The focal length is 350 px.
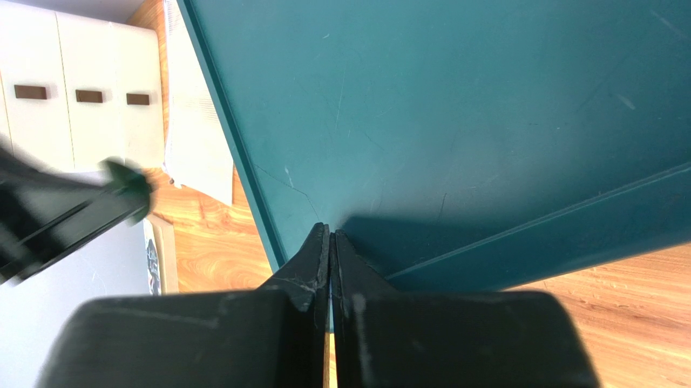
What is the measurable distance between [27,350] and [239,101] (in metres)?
0.905

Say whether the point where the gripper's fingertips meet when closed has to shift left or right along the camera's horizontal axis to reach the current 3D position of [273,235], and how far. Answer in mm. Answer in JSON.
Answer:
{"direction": "left", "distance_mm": 35}

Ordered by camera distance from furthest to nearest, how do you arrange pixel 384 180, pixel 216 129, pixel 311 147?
pixel 216 129 > pixel 311 147 > pixel 384 180

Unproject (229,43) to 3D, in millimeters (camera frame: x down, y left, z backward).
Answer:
(-78, 59, -181)

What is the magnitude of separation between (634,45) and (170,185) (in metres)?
0.759

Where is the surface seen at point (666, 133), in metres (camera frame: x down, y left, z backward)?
(-0.013, -0.069, -0.074)

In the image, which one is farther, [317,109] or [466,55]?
[317,109]

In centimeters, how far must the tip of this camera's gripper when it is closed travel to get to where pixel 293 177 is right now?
3.5

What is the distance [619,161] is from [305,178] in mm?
111

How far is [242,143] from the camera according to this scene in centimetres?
18.9

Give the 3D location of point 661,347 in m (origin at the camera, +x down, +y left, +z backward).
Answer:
(0.089, -0.183, -0.198)

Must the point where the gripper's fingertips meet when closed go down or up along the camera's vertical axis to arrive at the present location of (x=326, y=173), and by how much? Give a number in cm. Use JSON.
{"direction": "up", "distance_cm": 2.5}

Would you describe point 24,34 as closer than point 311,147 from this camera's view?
No

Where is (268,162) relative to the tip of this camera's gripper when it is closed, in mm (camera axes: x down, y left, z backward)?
(-33, 37, -26)

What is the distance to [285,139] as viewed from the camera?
16.3 centimetres

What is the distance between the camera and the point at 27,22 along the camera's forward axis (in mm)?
557

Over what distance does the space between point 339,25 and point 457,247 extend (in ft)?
0.298

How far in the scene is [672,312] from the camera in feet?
0.631

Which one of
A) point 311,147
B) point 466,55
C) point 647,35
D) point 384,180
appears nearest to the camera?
point 647,35

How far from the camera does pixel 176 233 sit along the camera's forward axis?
727 millimetres

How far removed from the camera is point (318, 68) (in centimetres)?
14.0

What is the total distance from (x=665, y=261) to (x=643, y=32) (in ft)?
0.588

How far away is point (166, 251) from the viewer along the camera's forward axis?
73.7 cm

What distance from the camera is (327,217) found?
0.486 ft

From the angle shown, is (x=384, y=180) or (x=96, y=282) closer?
(x=384, y=180)

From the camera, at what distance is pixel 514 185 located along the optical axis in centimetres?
9.6

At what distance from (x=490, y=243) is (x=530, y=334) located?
74 mm
